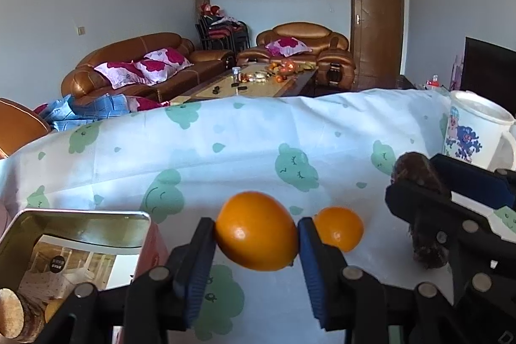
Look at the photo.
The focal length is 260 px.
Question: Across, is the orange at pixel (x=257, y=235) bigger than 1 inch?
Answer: yes

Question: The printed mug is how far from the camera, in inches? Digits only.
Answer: 8.6

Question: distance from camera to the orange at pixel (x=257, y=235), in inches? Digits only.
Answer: 4.0

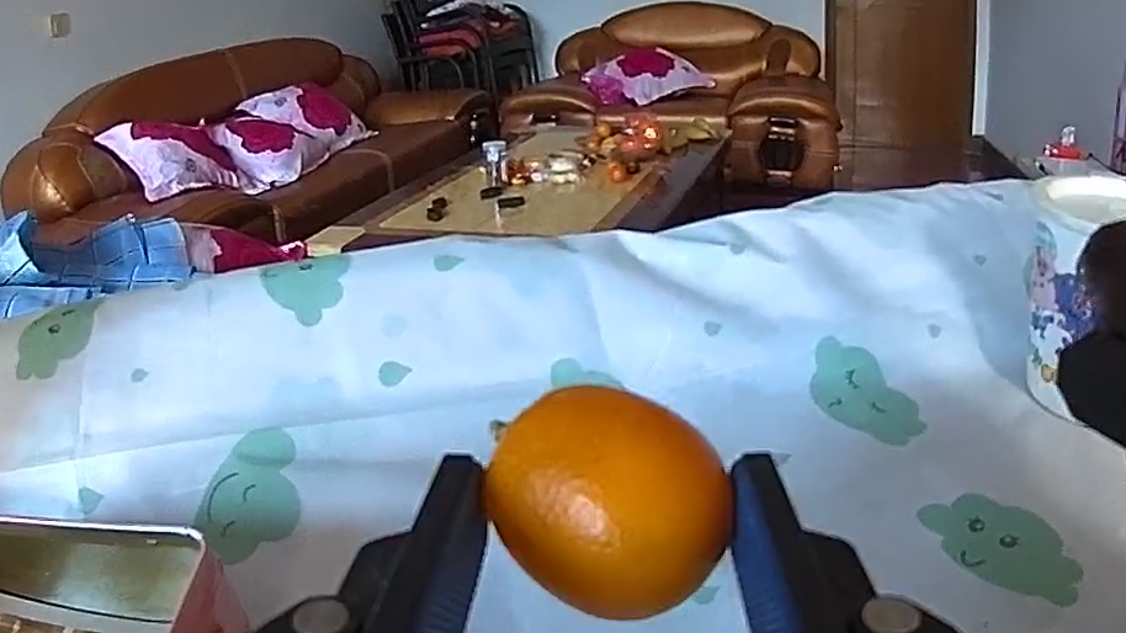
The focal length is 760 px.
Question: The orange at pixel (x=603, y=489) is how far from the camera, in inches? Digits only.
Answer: 4.1

